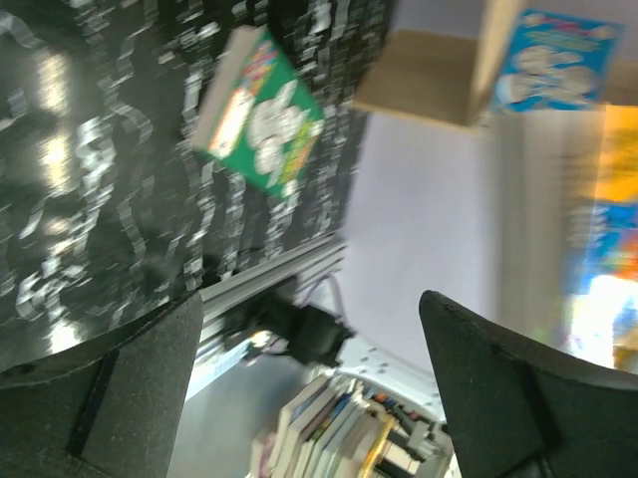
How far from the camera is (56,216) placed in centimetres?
29.4

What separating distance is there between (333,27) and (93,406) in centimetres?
57.6

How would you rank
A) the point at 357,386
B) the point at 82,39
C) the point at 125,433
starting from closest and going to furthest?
the point at 125,433, the point at 82,39, the point at 357,386

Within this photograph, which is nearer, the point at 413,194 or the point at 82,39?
the point at 82,39

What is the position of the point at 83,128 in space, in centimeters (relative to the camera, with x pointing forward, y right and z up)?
(28.8, -17.7, 8.5)

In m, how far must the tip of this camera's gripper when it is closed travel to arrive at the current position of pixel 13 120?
0.240

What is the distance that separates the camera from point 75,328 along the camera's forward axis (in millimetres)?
342

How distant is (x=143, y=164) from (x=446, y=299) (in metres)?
0.310

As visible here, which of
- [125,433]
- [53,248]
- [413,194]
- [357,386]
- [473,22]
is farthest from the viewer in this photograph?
[357,386]

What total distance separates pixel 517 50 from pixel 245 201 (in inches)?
17.15

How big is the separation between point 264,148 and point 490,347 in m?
0.405

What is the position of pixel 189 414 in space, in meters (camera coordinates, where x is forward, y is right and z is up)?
(0.561, -0.190, -0.250)

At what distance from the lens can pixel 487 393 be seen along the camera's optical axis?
0.089m

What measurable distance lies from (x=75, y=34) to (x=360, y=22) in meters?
0.453

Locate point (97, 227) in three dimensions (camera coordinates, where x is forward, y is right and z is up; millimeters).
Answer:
(327, -189, 13)

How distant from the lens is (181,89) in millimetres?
353

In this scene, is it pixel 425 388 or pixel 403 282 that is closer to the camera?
pixel 425 388

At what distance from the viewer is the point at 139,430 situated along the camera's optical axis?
0.090m

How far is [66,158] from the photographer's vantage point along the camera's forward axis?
28.4 cm

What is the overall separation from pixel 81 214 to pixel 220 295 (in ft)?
0.797

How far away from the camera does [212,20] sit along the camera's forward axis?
0.356 metres

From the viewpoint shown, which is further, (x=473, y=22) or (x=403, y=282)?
(x=403, y=282)

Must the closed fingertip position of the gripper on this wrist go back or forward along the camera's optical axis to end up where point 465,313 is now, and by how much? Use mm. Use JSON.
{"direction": "back", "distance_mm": 37}

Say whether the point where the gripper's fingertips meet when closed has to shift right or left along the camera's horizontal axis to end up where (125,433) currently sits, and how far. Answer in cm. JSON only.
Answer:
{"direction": "left", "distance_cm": 4.1}

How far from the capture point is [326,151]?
655 millimetres

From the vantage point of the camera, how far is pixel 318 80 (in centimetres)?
55.2

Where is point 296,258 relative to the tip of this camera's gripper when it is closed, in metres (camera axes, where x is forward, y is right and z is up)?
(0.552, -0.041, -0.009)
